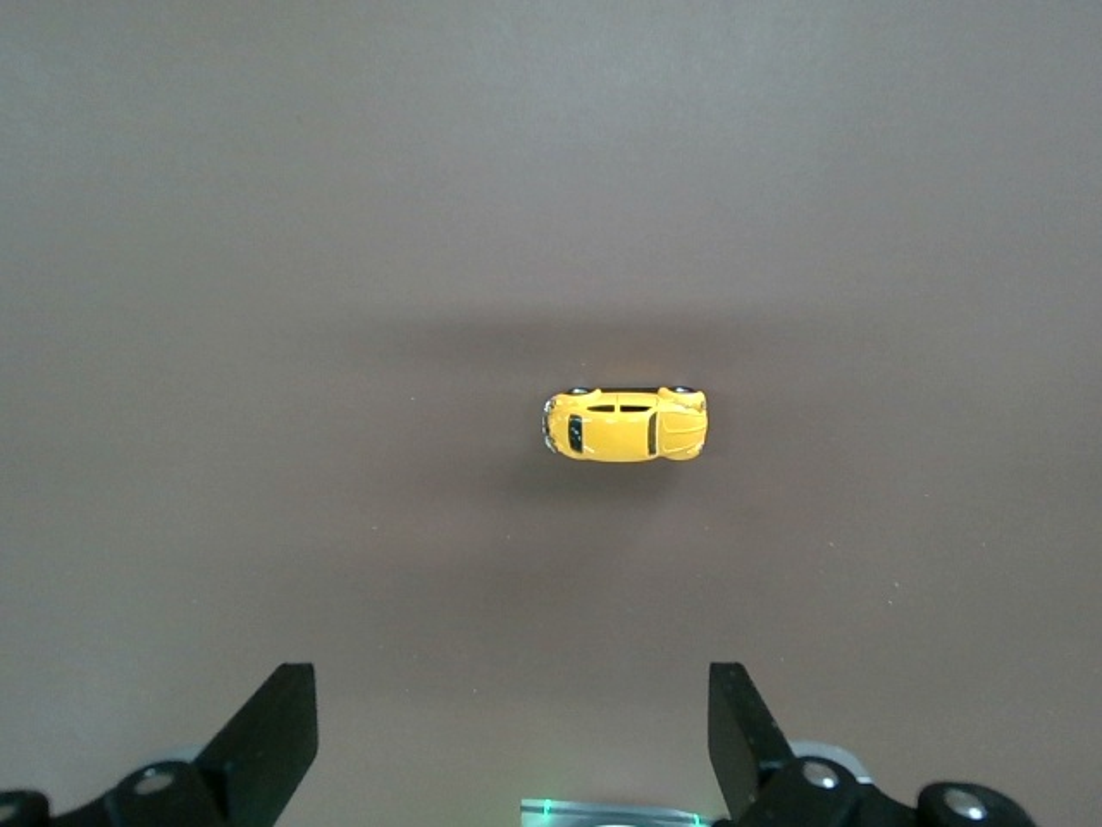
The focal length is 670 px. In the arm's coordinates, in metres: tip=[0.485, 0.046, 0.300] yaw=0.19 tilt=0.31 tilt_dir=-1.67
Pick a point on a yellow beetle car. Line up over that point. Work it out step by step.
Yellow beetle car: at (617, 422)
Going straight down, the gripper lands at: (580, 343)
Gap right in the picture ≈ 0.024 m
Gap up in the picture ≈ -0.042 m
Picture right, in the arm's axes = (cos(yaw), sin(yaw)) = (cos(0.19), sin(0.19)) = (0.982, 0.189)
Picture up, in the arm's axes = (-sin(yaw), cos(yaw)) = (-0.189, 0.982)
Move = gap right · picture right + gap up · picture up = 0.024 · (0.982, 0.189) + (-0.042) · (-0.189, 0.982) = (0.032, -0.037) m
New position = tip + move = (0.485, 0.046) + (0.032, -0.037) = (0.517, 0.009) m
Distance to move = √(0.032² + (-0.037)²) = 0.049 m
Lined up before moving (within 0.02 m)? 0.049 ≥ 0.02, so no
